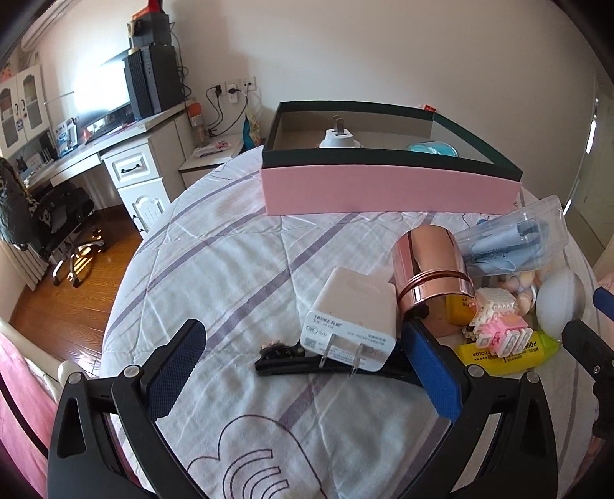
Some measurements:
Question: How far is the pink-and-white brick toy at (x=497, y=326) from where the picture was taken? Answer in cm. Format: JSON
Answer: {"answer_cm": 8.9}

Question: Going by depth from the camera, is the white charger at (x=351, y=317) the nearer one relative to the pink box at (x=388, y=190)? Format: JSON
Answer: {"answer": true}

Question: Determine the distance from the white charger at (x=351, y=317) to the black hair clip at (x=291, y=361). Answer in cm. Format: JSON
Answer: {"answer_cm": 4.0}

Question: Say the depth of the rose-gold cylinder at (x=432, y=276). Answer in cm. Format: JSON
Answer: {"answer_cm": 10.6}

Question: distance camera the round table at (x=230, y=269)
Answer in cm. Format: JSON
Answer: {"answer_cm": 15.9}

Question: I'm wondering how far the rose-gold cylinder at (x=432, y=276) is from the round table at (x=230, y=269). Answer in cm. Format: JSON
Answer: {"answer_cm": 12.7}

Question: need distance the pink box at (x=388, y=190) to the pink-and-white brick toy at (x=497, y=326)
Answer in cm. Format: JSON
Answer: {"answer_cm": 13.9}

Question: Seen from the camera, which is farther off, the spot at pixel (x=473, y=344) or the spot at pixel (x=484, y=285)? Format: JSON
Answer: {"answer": "spot at pixel (x=484, y=285)"}

